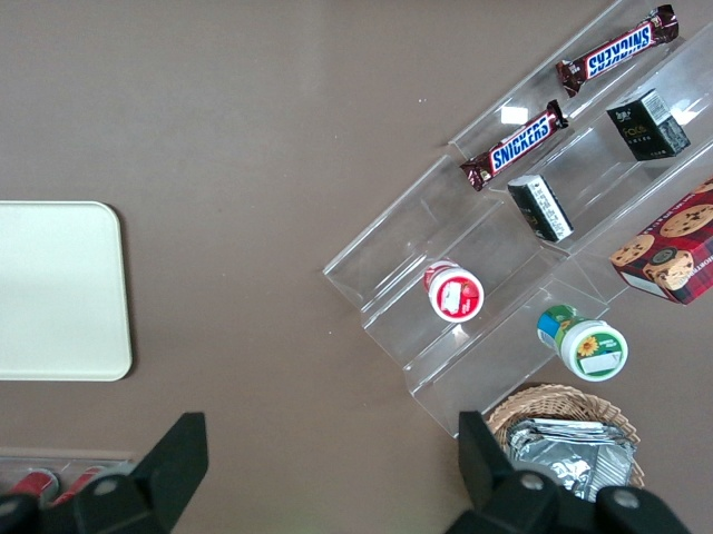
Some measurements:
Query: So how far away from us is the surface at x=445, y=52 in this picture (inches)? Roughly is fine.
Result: 22 in from the camera.
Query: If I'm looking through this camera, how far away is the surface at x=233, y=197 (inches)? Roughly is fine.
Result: The camera is 24 in from the surface at x=233, y=197.
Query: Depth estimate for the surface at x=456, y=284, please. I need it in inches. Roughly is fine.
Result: It's about 16 in away.
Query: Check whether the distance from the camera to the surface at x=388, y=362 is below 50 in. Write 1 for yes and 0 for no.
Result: 1
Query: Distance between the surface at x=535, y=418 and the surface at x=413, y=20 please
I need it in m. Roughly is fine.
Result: Around 0.54 m, point to point.
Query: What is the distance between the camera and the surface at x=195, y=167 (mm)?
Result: 595 mm.
